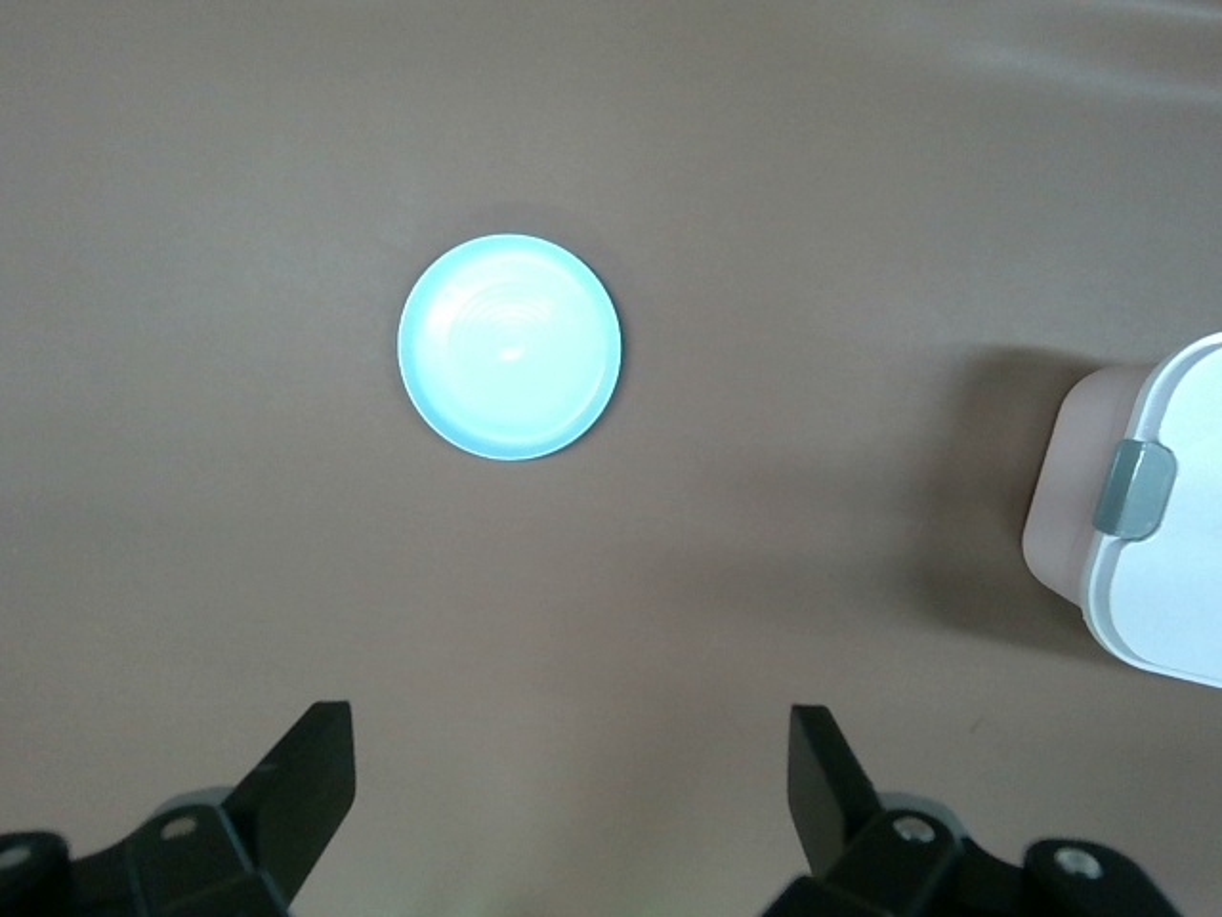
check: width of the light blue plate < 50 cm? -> yes
